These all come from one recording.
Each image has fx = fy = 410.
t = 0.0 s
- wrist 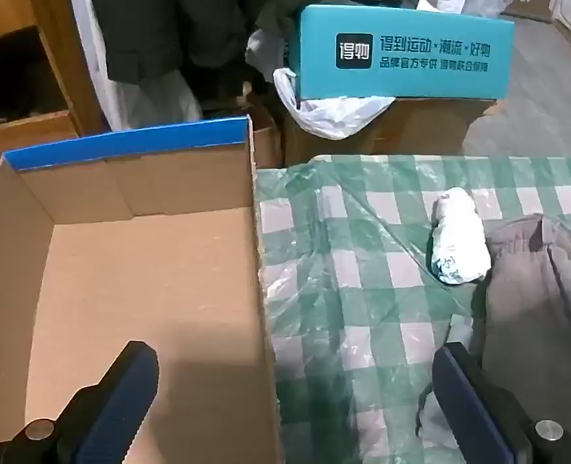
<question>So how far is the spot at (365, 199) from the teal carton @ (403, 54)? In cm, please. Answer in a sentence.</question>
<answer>Measured point to point, the spot at (365, 199) and the teal carton @ (403, 54) are 27.8 centimetres apart.</answer>
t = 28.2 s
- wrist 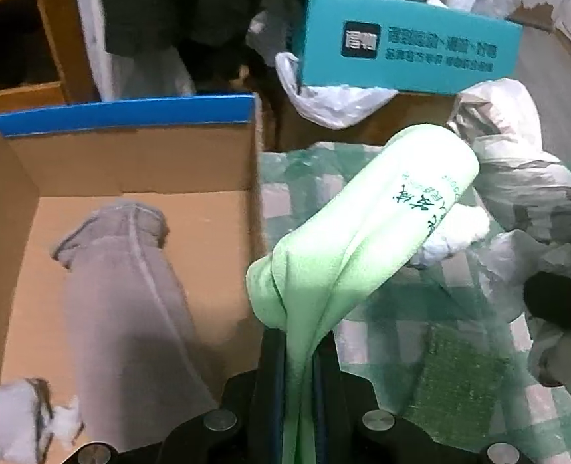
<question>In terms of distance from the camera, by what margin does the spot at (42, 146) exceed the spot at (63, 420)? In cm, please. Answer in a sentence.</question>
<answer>Along the viewing axis, the spot at (42, 146) lies beyond the spot at (63, 420) by 6.7 centimetres.</answer>
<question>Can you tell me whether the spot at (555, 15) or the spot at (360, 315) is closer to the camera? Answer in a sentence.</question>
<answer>Between the spot at (555, 15) and the spot at (360, 315), the one more in the foreground is the spot at (360, 315).</answer>
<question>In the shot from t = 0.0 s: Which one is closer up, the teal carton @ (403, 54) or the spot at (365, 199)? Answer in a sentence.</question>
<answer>In the comparison between the teal carton @ (403, 54) and the spot at (365, 199), the closer to the camera is the spot at (365, 199).</answer>
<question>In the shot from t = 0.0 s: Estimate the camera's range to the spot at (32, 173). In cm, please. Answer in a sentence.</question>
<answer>As far as I can tell, the spot at (32, 173) is 31.7 centimetres from the camera.</answer>
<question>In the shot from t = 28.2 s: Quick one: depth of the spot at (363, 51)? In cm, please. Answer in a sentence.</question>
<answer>In camera coordinates, the spot at (363, 51) has a depth of 51.0 centimetres.</answer>
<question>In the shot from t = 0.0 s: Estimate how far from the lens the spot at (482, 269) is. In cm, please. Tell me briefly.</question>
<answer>The depth of the spot at (482, 269) is 32.3 centimetres.</answer>
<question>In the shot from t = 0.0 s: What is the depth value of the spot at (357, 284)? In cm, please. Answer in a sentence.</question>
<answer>The distance from the camera to the spot at (357, 284) is 33.4 centimetres.</answer>
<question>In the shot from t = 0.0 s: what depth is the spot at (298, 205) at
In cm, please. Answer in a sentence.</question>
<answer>Seen from the camera, the spot at (298, 205) lies at a depth of 38.2 centimetres.</answer>
